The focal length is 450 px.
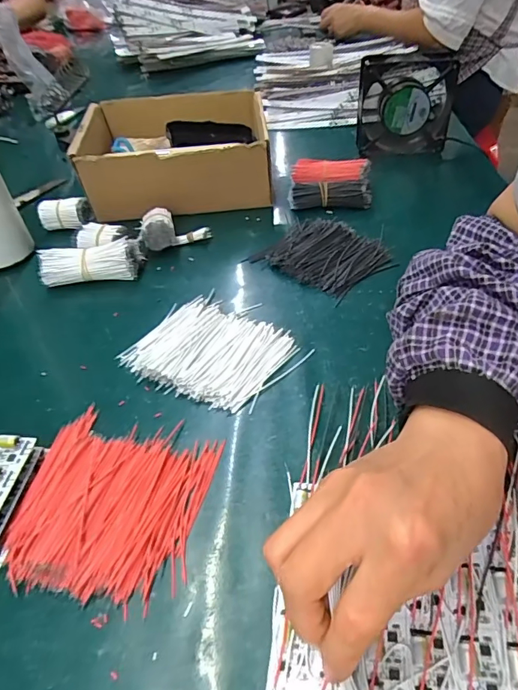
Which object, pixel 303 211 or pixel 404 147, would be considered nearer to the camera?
pixel 303 211

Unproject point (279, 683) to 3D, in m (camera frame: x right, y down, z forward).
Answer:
(0.011, 0.163, 0.228)

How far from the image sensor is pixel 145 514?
0.289 metres

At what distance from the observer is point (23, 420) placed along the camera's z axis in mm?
357

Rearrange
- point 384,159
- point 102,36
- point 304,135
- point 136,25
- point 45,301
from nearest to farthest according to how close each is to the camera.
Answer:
point 45,301, point 384,159, point 304,135, point 136,25, point 102,36

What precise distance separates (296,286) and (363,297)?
0.216ft

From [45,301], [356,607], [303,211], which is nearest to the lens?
[356,607]

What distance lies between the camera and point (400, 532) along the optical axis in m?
0.182

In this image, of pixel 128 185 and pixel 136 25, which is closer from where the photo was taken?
pixel 128 185

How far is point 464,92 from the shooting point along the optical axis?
1.000 meters

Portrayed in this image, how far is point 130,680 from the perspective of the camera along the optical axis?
23.7 cm

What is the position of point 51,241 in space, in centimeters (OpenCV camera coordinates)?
(-24.0, -12.3, 54.0)

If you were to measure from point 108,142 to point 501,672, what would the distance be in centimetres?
70.7

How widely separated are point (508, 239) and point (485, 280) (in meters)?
0.049

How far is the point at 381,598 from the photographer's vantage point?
0.184 m

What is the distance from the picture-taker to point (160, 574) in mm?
273

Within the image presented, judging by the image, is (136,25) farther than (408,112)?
Yes

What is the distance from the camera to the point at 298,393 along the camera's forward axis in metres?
0.352

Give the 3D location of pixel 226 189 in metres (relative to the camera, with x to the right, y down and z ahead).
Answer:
(-0.037, -0.183, 0.525)

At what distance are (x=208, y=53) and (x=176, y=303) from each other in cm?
88.3

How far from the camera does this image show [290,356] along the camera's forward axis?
1.237 ft

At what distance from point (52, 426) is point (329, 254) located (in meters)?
0.292

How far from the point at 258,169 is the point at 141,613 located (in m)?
0.431
